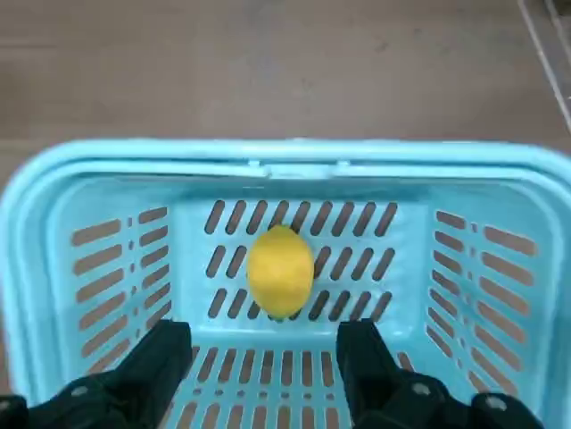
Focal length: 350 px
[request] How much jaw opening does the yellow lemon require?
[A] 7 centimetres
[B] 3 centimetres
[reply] A
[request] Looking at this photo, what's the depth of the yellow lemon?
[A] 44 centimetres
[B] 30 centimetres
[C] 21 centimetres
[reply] B
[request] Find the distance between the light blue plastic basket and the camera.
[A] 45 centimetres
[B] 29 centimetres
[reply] B
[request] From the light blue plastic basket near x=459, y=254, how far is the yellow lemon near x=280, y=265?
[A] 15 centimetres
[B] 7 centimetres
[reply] A
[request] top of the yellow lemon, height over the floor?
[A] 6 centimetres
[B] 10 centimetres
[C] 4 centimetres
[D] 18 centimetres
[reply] A
